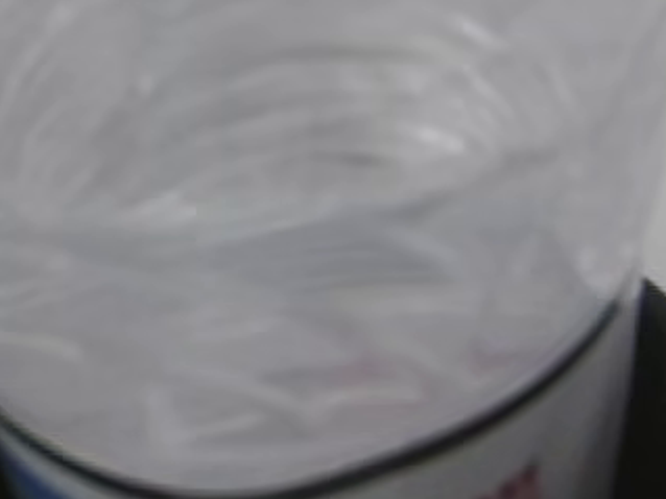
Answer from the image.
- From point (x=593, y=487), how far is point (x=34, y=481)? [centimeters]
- About 5.5 cm
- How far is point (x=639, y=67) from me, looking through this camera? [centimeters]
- About 31.9 cm
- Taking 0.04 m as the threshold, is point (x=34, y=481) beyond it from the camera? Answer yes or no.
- Yes
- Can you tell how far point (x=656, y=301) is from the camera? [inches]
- About 4.3 in
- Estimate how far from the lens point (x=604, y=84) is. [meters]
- About 0.317 m
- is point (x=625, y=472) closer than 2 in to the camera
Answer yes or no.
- No
